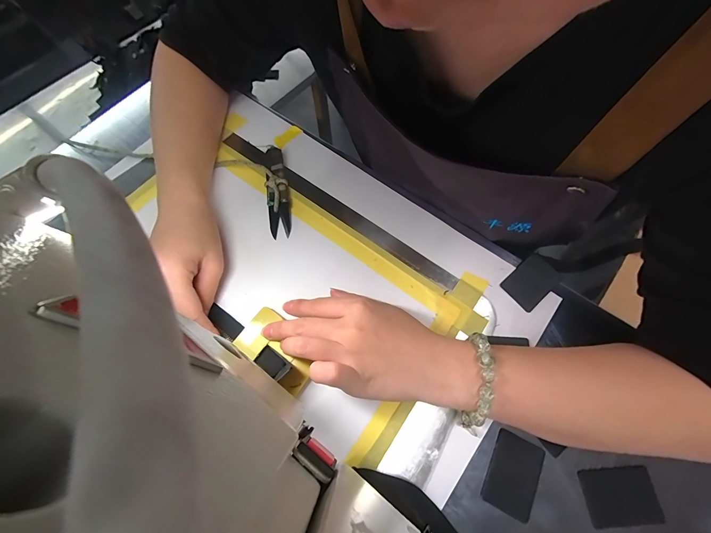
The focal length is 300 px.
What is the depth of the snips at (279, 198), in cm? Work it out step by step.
Endpoints: (277, 147), (286, 237)
True span ≈ 9.6 cm
Span in pixels = √((286 − 277)² + (237 − 147)²) = 90 px
Distance from the camera = focal length × true span ÷ span in pixels = 300 × 9.6 ÷ 90 = 32.0 cm
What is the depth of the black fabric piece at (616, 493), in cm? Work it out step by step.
Endpoints: (578, 471), (665, 521)
True span ≈ 7.4 cm
Span in pixels = √((665 − 578)² + (521 − 471)²) = 100 px
Distance from the camera = focal length × true span ÷ span in pixels = 300 × 7.4 ÷ 100 = 22.2 cm
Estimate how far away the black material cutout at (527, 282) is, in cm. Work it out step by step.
Endpoints: (508, 295), (547, 257)
True span ≈ 5.1 cm
Span in pixels = √((547 − 508)² + (295 − 257)²) = 54 px
Distance from the camera = focal length × true span ÷ span in pixels = 300 × 5.1 ÷ 54 = 28.3 cm
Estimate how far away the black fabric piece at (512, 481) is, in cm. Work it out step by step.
Endpoints: (524, 439), (502, 512)
True span ≈ 5.7 cm
Span in pixels = √((524 − 502)² + (512 − 439)²) = 76 px
Distance from the camera = focal length × true span ÷ span in pixels = 300 × 5.7 ÷ 76 = 22.5 cm
